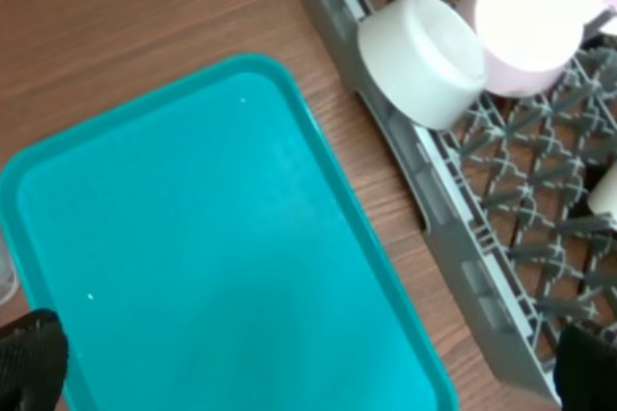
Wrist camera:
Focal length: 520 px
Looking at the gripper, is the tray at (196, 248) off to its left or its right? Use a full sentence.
Aligning the TCP with the tray at (196, 248) requires a shift to the left.
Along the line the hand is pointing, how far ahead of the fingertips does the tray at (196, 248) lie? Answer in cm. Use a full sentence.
Along where the gripper points, the separation between its tips and the tray at (196, 248) is 32.5 centimeters.
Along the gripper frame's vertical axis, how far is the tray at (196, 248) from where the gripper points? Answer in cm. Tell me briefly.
It's 21.8 centimeters down in the gripper's frame.
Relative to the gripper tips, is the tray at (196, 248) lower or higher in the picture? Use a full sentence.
The tray at (196, 248) is higher in the picture.
